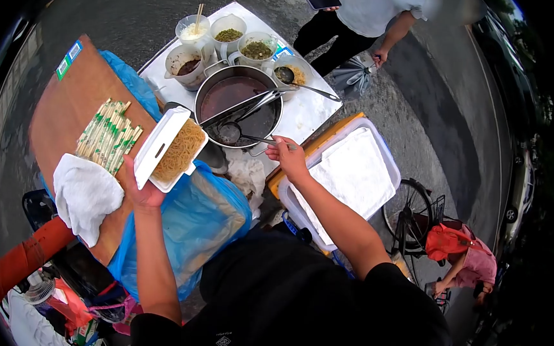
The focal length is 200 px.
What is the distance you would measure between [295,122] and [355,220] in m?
0.54

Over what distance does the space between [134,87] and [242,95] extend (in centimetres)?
40.9

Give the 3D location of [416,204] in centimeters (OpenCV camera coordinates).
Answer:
(161.3, 33.7, 183.1)

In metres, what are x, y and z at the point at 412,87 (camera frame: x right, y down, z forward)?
(1.602, -1.044, 1.770)

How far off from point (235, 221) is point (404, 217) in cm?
155.6

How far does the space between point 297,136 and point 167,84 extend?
0.62 metres

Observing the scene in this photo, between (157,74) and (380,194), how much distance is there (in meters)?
1.12

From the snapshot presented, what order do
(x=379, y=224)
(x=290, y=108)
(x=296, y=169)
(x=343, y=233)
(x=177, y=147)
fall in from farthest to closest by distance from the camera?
1. (x=379, y=224)
2. (x=290, y=108)
3. (x=296, y=169)
4. (x=343, y=233)
5. (x=177, y=147)

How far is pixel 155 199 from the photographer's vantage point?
0.36m

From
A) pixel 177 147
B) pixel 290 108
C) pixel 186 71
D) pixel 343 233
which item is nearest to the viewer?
pixel 177 147

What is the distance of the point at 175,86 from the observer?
707 mm

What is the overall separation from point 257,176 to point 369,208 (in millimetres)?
486

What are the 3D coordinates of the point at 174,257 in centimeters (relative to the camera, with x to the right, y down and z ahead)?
(-31.7, 25.9, 50.8)

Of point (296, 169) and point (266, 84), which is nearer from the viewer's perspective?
point (296, 169)

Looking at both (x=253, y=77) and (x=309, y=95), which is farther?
(x=309, y=95)

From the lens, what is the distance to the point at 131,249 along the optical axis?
0.44m

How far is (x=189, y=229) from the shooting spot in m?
0.53

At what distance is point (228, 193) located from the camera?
51.7cm

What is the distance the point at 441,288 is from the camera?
32.59 inches

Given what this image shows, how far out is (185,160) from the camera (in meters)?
0.36

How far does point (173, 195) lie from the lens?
1.534 ft

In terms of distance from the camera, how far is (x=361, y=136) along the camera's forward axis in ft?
2.40
